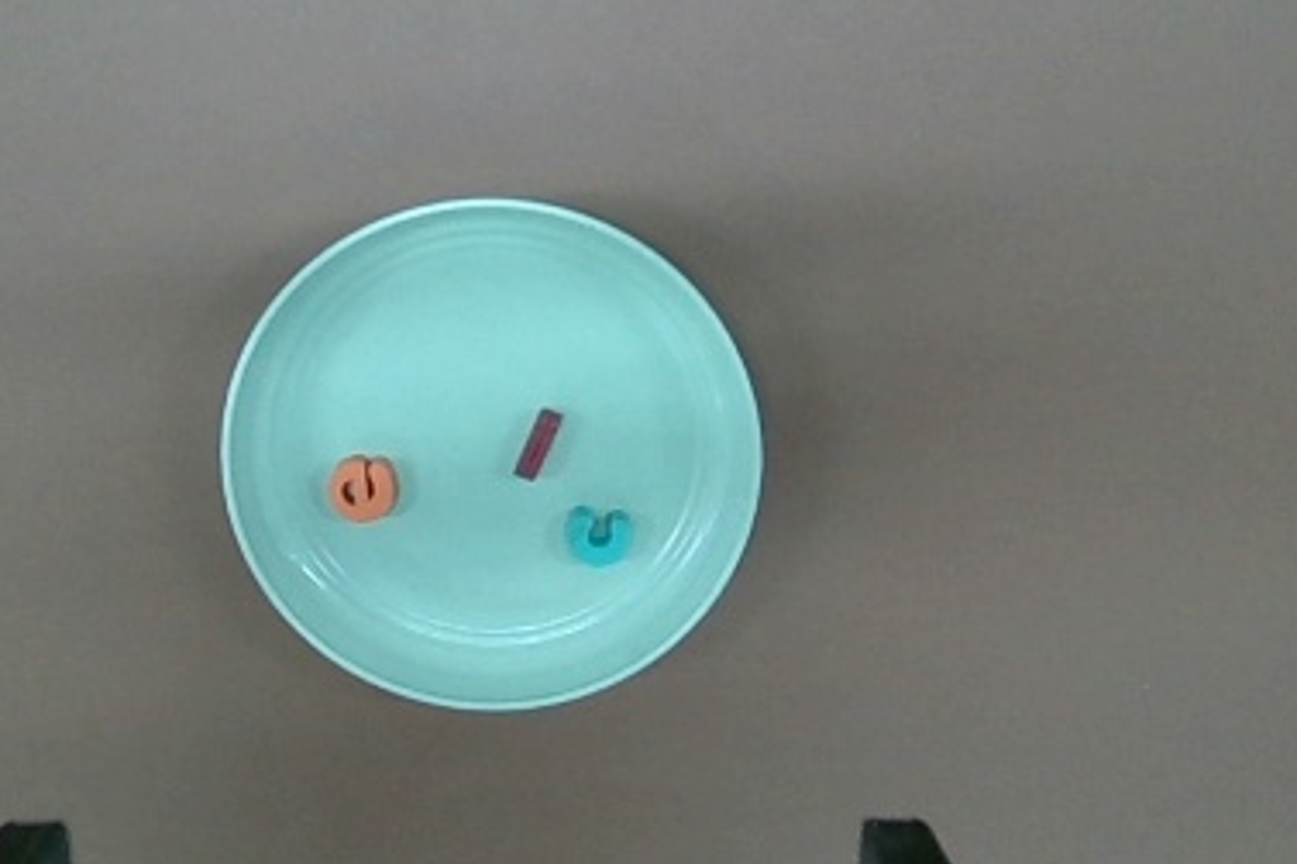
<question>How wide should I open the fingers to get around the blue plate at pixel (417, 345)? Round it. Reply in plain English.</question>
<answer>The breadth of the blue plate at pixel (417, 345) is about 20 centimeters.</answer>
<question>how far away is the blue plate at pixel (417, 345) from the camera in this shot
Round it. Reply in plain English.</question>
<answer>The distance from the camera to the blue plate at pixel (417, 345) is 50 centimeters.</answer>
